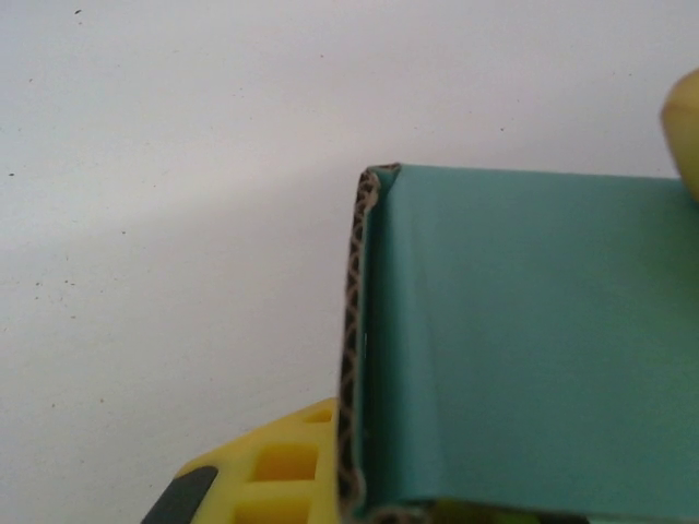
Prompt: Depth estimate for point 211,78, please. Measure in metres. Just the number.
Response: 0.234

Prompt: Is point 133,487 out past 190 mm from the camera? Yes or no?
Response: no

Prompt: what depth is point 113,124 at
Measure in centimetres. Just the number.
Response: 20.8

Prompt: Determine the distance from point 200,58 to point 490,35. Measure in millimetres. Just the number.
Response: 183

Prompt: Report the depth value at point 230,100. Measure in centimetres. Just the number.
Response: 22.3

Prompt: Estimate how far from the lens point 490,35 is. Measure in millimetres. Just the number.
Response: 275

